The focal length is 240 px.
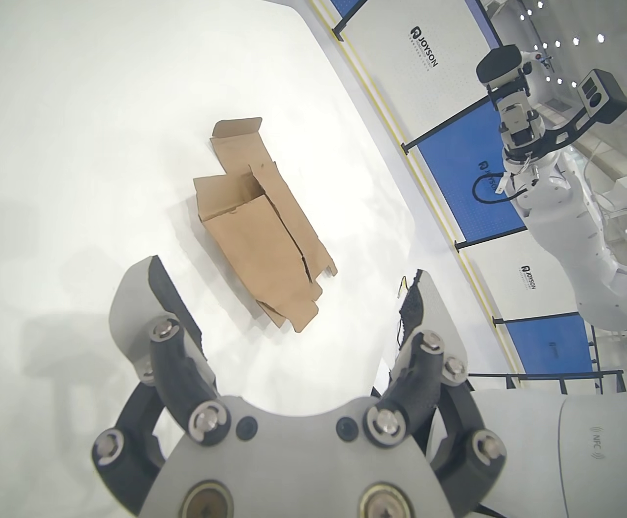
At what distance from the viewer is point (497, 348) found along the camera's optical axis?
329.8 cm

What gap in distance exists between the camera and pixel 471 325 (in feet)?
8.929

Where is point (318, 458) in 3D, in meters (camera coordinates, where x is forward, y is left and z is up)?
(0.050, -0.004, -0.043)

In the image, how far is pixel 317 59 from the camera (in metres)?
0.486

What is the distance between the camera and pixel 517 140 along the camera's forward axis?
314mm

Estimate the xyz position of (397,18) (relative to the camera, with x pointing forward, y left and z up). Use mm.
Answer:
(1973, -900, 2234)

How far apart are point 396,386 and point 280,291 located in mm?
165

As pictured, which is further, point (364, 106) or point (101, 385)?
point (364, 106)

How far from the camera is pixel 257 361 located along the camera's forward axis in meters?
0.228

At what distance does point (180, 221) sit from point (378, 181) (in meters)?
0.468

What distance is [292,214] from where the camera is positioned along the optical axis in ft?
0.908

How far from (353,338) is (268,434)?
308 millimetres

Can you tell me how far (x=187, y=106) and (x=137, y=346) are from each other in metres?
0.263

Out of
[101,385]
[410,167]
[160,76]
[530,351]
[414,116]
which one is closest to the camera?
[101,385]

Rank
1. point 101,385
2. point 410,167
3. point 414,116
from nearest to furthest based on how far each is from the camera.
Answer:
point 101,385 < point 414,116 < point 410,167

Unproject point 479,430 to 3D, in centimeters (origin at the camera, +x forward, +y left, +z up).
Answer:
(6.5, -5.3, -5.0)

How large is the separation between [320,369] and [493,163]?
3062 millimetres

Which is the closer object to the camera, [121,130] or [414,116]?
[121,130]

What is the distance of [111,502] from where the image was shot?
0.421 ft

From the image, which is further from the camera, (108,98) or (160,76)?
(160,76)

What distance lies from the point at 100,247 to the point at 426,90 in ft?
9.875

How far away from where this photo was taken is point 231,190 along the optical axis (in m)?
0.230

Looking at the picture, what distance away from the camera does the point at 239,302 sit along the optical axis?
229 millimetres
